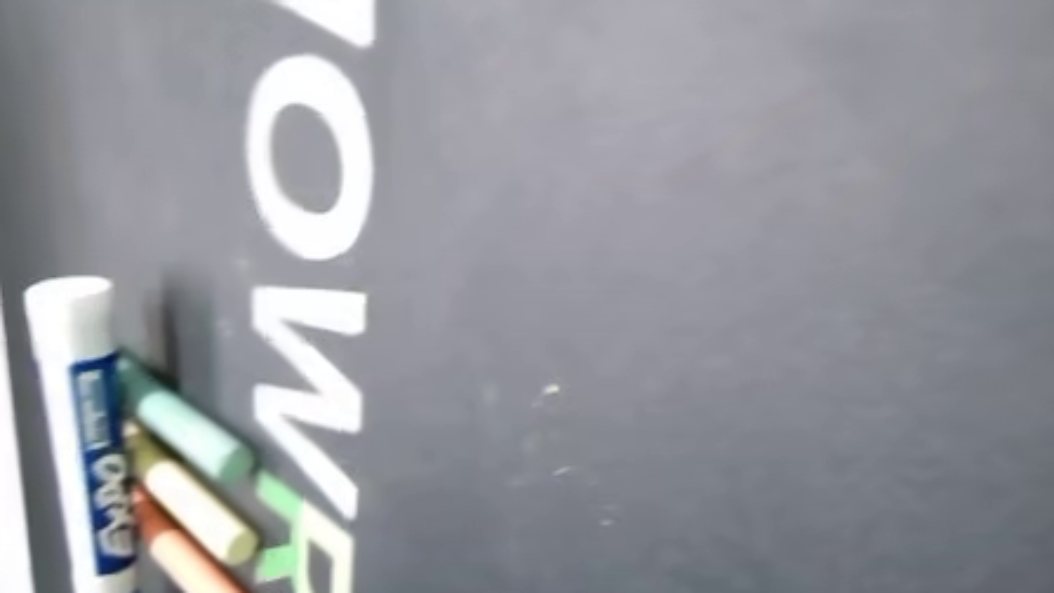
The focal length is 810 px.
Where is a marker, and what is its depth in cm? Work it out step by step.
Position in the image: (88, 471)
Opposite edges: (58, 481), (128, 474)
Span in the image = sqrt((128 - 58)^2 + (481 - 474)^2) = 70 px
Physical span: about 1.8 cm
Distance = focal length * physical span / span in the image = 810 * 1.8 / 70 = 20.8 cm
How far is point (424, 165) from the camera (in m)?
0.138
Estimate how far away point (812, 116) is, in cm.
9.3
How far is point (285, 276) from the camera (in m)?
0.174
